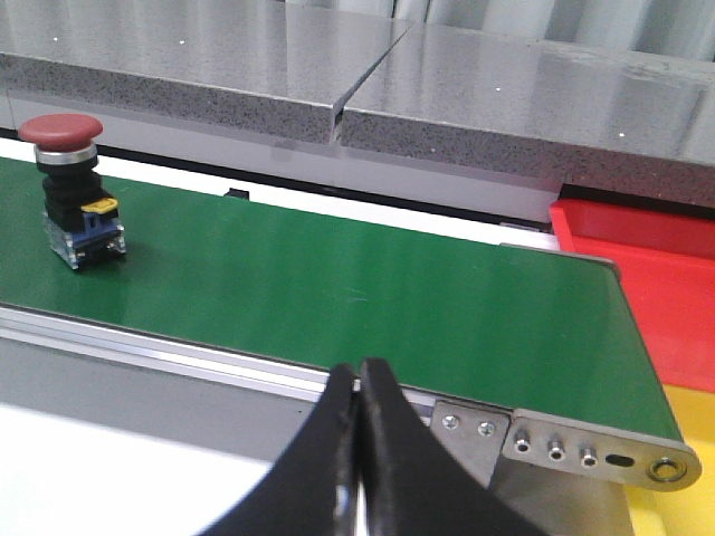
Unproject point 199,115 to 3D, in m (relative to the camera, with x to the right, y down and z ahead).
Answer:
(-0.151, -0.137, 0.542)

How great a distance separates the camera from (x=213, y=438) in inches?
11.43

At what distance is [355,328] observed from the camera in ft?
0.924

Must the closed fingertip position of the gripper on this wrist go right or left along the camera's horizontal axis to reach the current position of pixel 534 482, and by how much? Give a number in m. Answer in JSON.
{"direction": "right", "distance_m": 0.084}

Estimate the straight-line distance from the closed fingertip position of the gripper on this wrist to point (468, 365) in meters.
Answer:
0.159

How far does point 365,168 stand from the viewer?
0.551 metres

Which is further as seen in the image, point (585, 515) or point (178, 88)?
point (178, 88)

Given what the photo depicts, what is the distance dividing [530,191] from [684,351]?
19.6 cm

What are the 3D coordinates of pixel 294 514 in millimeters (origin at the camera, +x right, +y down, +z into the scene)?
(-7, 31, 65)

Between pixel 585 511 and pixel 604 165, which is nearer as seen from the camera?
pixel 585 511

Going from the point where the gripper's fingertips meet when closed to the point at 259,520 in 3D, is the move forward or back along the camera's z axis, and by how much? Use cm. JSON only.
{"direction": "back", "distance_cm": 5.3}

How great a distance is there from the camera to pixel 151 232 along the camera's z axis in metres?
0.340

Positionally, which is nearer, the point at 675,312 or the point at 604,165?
the point at 675,312

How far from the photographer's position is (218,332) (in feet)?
0.881

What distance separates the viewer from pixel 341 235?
361mm

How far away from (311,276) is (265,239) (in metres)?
0.049

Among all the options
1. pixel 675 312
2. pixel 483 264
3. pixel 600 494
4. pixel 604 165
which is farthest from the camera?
pixel 604 165

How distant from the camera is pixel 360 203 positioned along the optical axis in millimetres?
562

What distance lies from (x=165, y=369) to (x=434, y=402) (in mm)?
129

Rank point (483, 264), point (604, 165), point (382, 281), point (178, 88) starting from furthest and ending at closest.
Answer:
1. point (178, 88)
2. point (604, 165)
3. point (483, 264)
4. point (382, 281)

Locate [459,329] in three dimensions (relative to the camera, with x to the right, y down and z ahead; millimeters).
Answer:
(55, 39, 288)

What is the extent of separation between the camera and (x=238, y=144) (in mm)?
562

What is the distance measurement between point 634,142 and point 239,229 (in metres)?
0.373

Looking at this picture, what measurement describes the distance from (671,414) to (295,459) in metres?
0.233

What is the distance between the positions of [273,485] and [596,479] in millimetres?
234

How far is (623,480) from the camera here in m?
0.244

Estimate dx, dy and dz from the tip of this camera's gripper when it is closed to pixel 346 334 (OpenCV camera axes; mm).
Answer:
(-7, 8, 160)
